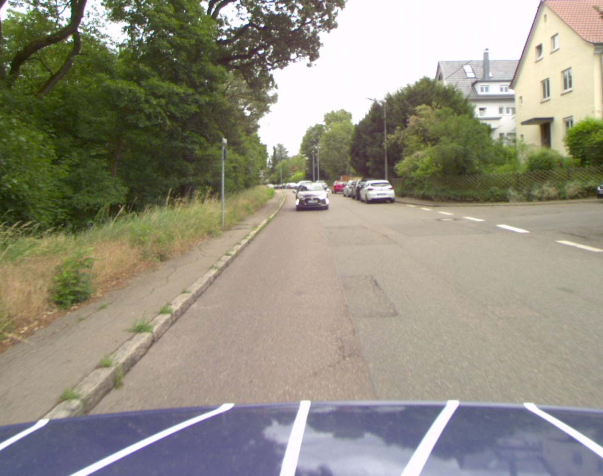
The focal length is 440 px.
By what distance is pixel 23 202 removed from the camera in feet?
33.4

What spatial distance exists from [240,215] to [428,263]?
38.9 feet

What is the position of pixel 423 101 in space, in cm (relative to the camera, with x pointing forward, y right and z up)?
(3392, 985, 1101)

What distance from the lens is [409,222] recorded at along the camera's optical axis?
50.3ft

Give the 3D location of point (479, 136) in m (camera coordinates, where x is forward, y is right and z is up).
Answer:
(21.24, 8.94, 5.13)

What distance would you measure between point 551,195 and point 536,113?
12.6 metres

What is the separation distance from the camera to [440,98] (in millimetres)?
33596

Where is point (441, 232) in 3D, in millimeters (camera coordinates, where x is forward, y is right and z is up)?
(12496, 4024, 208)

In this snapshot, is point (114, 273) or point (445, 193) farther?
point (445, 193)

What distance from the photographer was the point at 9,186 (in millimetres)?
9533

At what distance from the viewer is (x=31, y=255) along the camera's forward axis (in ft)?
20.9

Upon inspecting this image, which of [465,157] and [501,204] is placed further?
[465,157]

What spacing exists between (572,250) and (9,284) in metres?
9.89

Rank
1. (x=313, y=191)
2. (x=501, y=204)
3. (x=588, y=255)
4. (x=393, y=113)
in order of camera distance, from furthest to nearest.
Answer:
(x=393, y=113) > (x=313, y=191) > (x=501, y=204) > (x=588, y=255)

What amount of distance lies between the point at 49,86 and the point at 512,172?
2429 centimetres

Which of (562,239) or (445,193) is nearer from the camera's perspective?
(562,239)

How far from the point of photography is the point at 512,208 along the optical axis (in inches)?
739

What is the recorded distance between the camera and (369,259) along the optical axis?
8.99 meters

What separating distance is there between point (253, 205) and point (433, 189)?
34.0 ft

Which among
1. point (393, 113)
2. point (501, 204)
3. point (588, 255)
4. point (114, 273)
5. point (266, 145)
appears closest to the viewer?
point (114, 273)

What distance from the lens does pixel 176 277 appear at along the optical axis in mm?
7679

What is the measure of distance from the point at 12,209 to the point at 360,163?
118 ft

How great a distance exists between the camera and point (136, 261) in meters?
7.50
